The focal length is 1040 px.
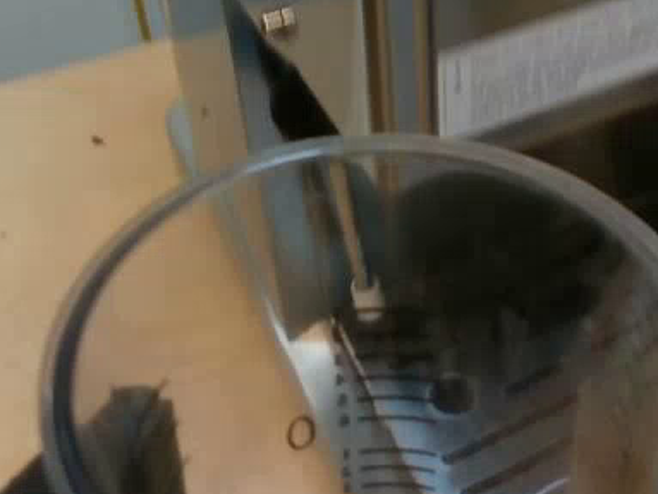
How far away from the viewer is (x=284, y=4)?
0.264m

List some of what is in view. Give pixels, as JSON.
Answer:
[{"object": "clear round measuring glass", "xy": [382, 376]}]

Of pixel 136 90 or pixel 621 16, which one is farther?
pixel 136 90

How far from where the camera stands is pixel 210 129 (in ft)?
1.417

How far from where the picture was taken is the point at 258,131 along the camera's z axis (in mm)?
360

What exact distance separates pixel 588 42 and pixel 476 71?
1.08 inches

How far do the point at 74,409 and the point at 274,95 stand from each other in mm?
261

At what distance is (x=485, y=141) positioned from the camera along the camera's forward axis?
0.772 ft

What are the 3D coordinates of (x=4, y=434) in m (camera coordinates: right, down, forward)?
(-0.143, 0.083, 0.465)

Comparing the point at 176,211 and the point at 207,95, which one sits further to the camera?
the point at 207,95

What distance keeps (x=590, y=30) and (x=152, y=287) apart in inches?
6.07

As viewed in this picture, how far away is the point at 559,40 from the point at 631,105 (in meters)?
0.034

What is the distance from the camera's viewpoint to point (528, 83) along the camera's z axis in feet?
0.749

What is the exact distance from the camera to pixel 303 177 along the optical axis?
10.0 centimetres

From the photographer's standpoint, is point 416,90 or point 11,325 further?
point 11,325

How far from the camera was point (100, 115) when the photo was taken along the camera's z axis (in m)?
0.616

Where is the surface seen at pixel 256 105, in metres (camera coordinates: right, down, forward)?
(-0.025, -0.048, 0.353)

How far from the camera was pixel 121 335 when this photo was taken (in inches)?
3.84
